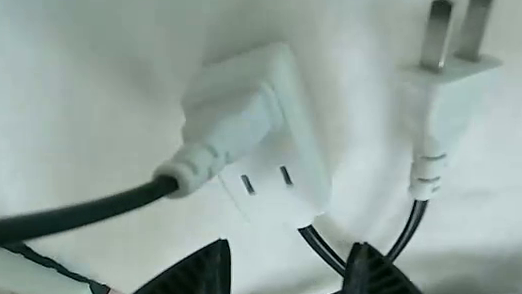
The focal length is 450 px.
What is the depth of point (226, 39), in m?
0.13
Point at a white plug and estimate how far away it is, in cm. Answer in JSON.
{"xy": [444, 86], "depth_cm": 11.8}
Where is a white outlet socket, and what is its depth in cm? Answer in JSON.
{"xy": [280, 183], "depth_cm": 14.4}
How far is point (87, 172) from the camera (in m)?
0.17
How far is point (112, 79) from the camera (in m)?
0.14
